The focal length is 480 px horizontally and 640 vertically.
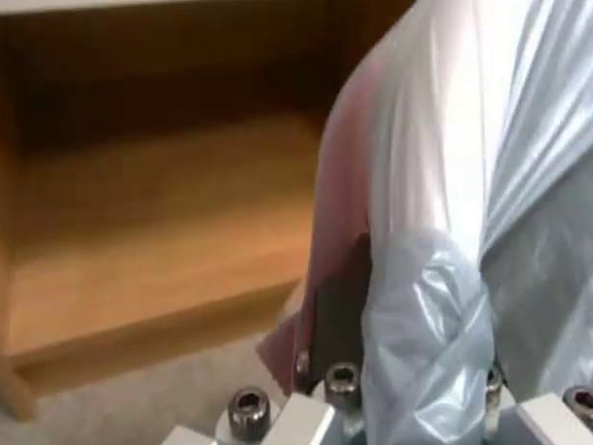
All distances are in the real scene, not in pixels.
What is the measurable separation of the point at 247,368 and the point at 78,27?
358mm

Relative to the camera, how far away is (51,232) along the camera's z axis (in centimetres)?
47.2

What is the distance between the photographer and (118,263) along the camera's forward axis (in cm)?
45.7

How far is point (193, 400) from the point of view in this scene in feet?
1.501

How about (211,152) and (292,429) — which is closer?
(292,429)

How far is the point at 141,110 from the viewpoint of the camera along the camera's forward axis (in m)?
0.587

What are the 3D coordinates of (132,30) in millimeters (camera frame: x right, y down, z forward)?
(-194, -171, 596)

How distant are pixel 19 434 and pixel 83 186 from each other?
7.34 inches

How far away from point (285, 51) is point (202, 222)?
26.0 cm

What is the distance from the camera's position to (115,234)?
0.476 meters

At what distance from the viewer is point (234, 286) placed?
1.469ft

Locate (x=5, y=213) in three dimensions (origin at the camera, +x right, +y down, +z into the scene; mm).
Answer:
(-259, -5, 450)

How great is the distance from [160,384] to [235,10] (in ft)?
1.177

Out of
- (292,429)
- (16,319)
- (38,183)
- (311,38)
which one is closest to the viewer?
(292,429)

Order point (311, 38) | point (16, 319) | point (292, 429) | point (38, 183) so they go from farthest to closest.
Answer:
1. point (311, 38)
2. point (38, 183)
3. point (16, 319)
4. point (292, 429)

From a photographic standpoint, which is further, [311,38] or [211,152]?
[311,38]

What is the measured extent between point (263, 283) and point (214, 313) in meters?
0.053

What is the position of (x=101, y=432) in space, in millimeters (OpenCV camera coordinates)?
(-175, 143, 438)

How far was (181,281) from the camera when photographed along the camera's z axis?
17.65 inches

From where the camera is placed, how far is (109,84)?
2.001ft

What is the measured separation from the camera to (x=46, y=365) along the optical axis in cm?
43.1

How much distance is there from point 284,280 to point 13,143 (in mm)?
296
